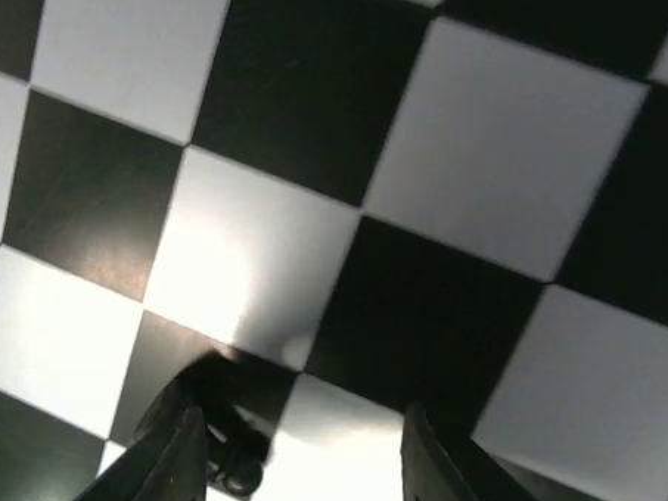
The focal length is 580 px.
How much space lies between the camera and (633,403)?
9.6 centimetres

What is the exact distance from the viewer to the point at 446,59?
0.087m

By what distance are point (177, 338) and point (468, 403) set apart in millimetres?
53

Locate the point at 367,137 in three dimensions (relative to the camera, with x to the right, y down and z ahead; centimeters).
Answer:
(0.5, -1.8, 9.1)

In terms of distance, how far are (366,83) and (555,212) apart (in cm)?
3.5

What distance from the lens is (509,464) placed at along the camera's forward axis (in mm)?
101

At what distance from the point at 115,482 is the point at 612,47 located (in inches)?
3.42

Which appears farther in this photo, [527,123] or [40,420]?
[40,420]

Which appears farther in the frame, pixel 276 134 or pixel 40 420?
pixel 40 420

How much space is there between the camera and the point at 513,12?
84mm

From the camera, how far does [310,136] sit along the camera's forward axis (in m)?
0.093

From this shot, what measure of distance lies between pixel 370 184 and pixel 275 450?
53mm

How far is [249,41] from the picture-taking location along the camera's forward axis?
0.296ft

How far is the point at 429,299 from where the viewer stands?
0.096 meters

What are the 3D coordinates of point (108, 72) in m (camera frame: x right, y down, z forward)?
(-0.039, -0.030, 0.095)

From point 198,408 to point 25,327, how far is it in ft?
0.151

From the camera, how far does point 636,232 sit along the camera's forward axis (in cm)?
8.9

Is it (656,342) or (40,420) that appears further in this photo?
(40,420)

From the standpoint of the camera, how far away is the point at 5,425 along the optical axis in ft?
0.388

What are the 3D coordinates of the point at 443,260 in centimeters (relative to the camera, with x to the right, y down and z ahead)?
(1.7, 0.1, 9.4)

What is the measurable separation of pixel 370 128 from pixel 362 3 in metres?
0.019
